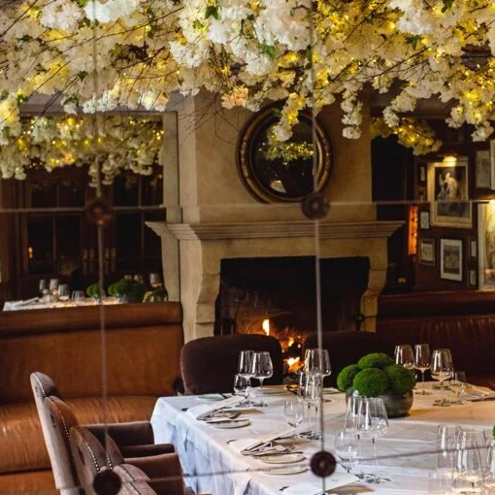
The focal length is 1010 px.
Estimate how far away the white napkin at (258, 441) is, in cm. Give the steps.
Opposite edges: (230, 448), (295, 432)
Actual size ≈ 23.2 cm
Size in pixels = √((295 − 230)² + (448 − 432)²) = 67 px
Depth = focal length × actual size / size in pixels = 1010 × 23.2 / 67 = 349.7 cm
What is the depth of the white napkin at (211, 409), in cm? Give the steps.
Opposite edges: (188, 414), (243, 398)
Actual size ≈ 24.0 cm
Size in pixels = √((243 − 188)² + (414 − 398)²) = 57 px
Depth = focal length × actual size / size in pixels = 1010 × 24.0 / 57 = 425.3 cm
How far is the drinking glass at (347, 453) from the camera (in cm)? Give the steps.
Opposite edges: (347, 430), (347, 472)
Actual size ≈ 12.7 cm
Size in pixels = 472 − 430 = 42 px
Depth = focal length × actual size / size in pixels = 1010 × 12.7 / 42 = 305.4 cm
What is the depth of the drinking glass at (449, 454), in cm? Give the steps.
Opposite edges: (449, 424), (440, 476)
Actual size ≈ 14.2 cm
Size in pixels = √((449 − 440)² + (476 − 424)²) = 53 px
Depth = focal length × actual size / size in pixels = 1010 × 14.2 / 53 = 270.6 cm
